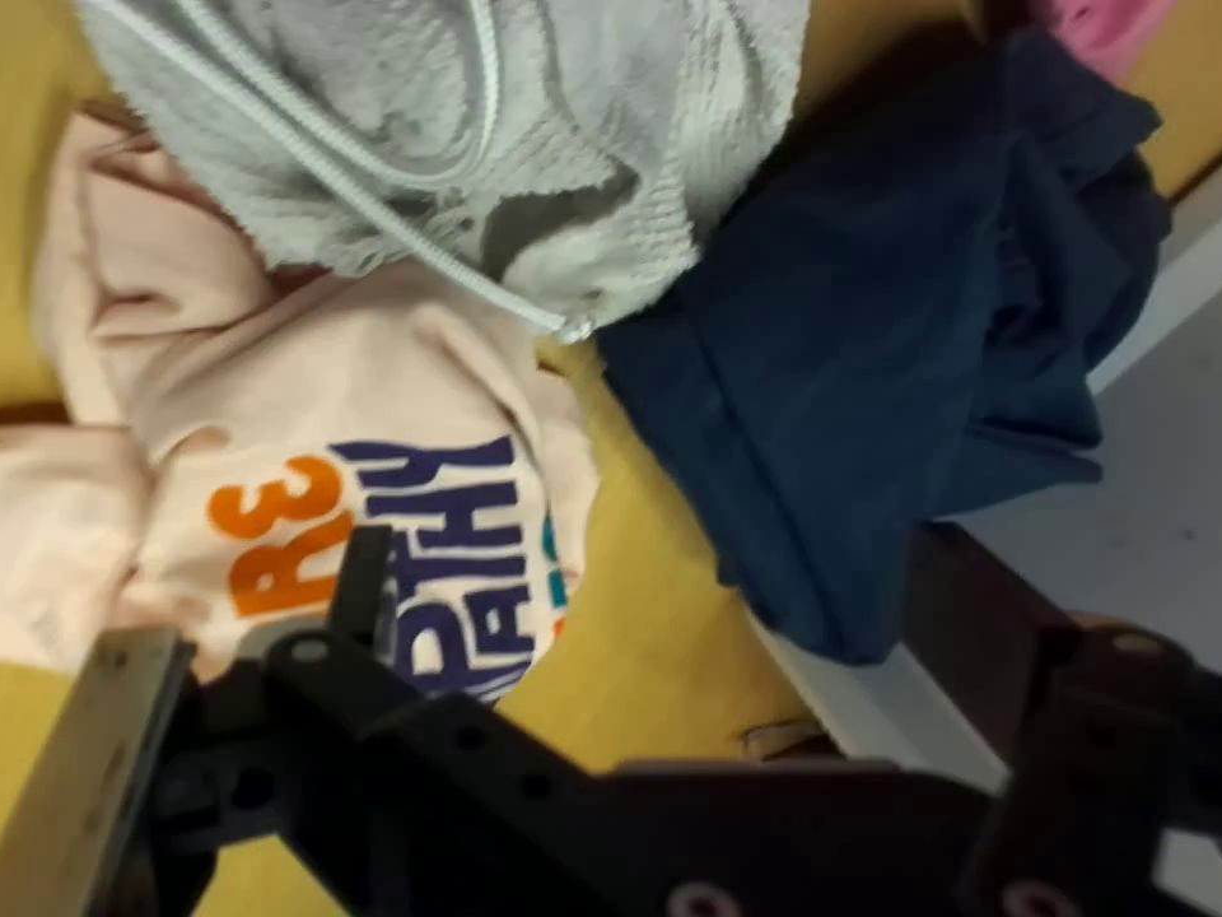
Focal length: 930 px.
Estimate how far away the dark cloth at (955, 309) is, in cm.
32.7
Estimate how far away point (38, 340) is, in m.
0.27
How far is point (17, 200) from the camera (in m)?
0.25
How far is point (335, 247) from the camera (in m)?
0.26
